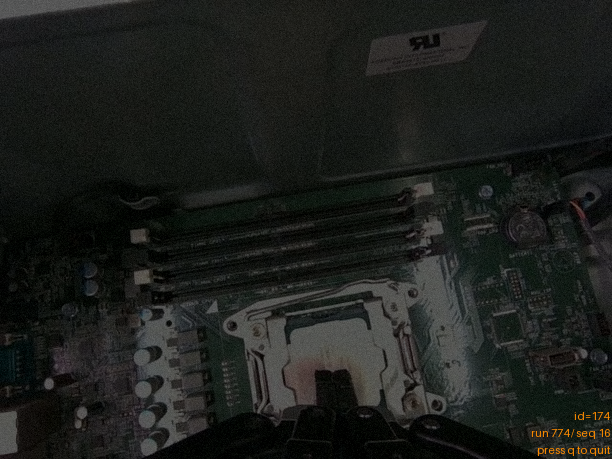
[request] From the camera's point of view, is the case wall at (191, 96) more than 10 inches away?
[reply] no
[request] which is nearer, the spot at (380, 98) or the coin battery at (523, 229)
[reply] the spot at (380, 98)
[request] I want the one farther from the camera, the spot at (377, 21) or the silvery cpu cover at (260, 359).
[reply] the silvery cpu cover at (260, 359)
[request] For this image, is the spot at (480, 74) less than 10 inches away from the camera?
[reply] yes
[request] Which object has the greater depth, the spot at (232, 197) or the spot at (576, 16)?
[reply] the spot at (232, 197)
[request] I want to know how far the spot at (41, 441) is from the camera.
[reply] 6.8 inches
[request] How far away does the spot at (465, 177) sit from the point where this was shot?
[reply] 8.3 inches
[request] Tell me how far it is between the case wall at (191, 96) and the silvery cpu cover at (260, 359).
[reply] 5.0 inches
